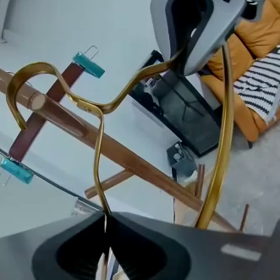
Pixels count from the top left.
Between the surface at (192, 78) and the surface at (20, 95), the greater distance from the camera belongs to the surface at (192, 78).
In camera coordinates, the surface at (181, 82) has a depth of 0.94 metres.
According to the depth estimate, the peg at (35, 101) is 0.13 metres from the camera.
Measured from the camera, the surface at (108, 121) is 1.19 metres away.
